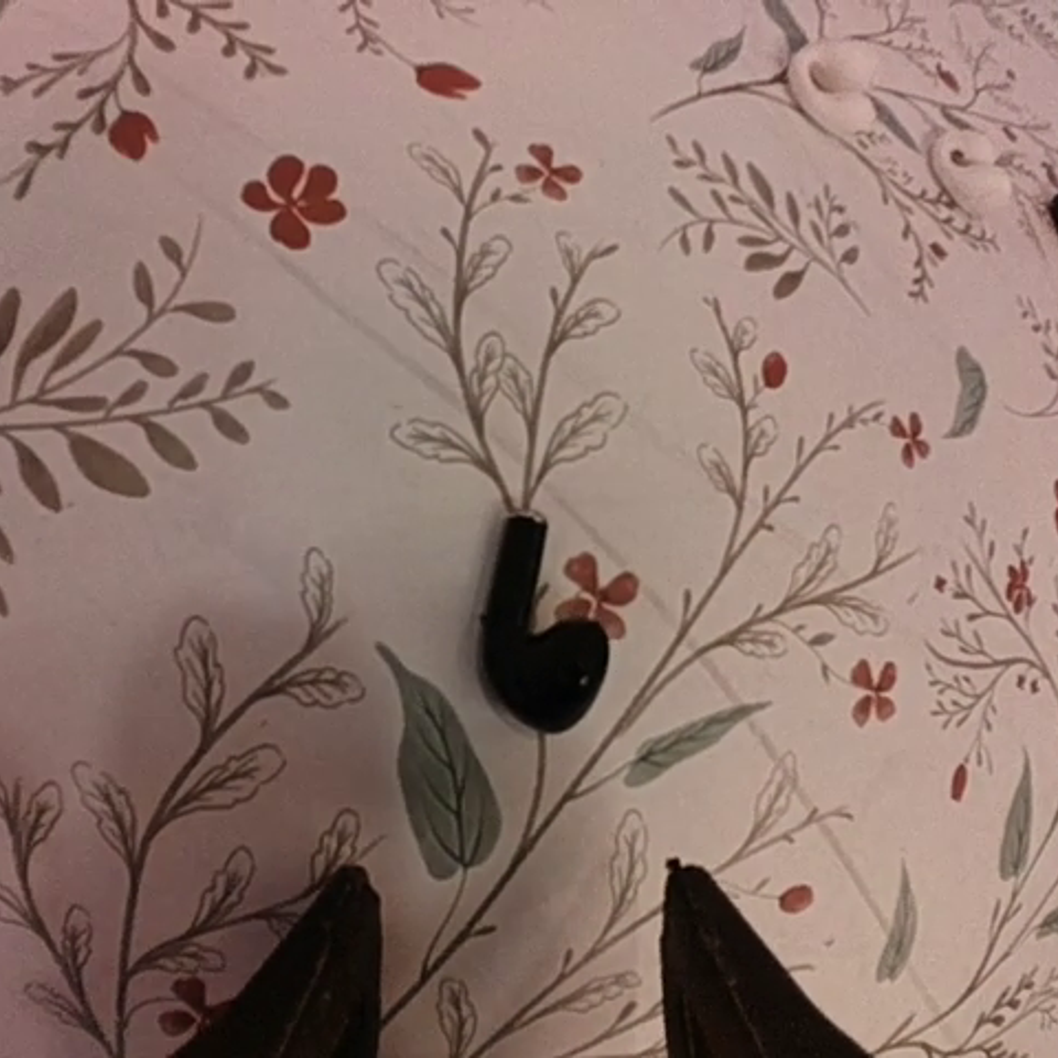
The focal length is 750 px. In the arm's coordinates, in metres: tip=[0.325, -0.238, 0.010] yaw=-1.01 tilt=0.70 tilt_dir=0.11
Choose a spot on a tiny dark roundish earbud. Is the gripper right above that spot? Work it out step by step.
Tiny dark roundish earbud: at (543, 673)
Spot straight below the gripper: (499, 879)
Gap right in the image ~ 0.003 m
Gap up in the image ~ 0.031 m
Image right, in the arm's axes = (cos(yaw), sin(yaw)) = (cos(-1.01), sin(-1.01)) = (0.532, -0.847)
Image up, in the arm's axes = (-sin(yaw), cos(yaw)) = (0.847, 0.532)
Move = gap right * image right + gap up * image up = 0.003 * (0.532, -0.847) + 0.031 * (0.847, 0.532) = (0.028, 0.014) m
New position = tip + move = (0.325, -0.238) + (0.028, 0.014) = (0.353, -0.224) m
Distance to move = sqrt(0.028**2 + 0.014**2) = 0.031 m
Lined up (within 0.02 m)? 0.031 >= 0.02, so no
